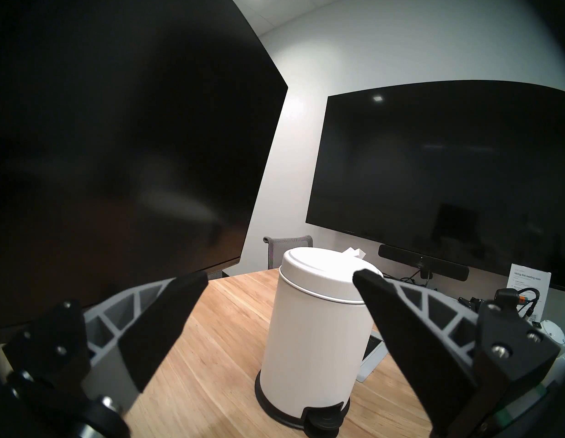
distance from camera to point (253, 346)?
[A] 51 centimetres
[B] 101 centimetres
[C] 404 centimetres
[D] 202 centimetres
A
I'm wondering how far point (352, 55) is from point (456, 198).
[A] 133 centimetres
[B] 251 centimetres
A
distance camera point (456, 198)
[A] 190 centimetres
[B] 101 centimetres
B
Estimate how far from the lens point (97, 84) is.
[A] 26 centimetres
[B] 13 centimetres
B
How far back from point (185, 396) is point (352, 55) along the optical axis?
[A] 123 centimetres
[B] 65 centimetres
A
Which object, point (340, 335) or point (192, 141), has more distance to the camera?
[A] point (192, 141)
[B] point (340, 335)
B
